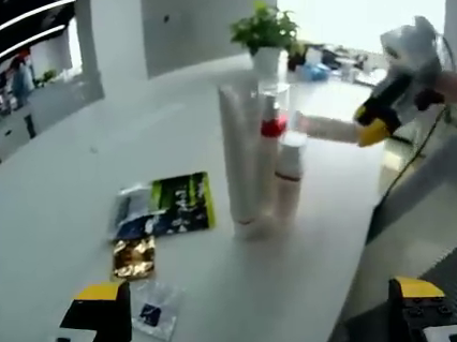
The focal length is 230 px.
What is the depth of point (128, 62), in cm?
217.2
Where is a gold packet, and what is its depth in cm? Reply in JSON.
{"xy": [133, 254], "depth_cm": 25.0}
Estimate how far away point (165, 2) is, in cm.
207.1
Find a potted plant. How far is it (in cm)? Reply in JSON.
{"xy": [266, 33], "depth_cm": 87.5}
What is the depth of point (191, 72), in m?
1.078
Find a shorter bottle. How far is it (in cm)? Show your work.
Location: (290, 157)
Edges: (274, 173), (301, 177)
Apparent span = sqrt((301 - 274)^2 + (177 - 173)^2) = 27 px
Real span ≈ 2.8 cm
Depth = focal length * real span / apparent span = 230 * 2.8 / 27 = 23.9 cm
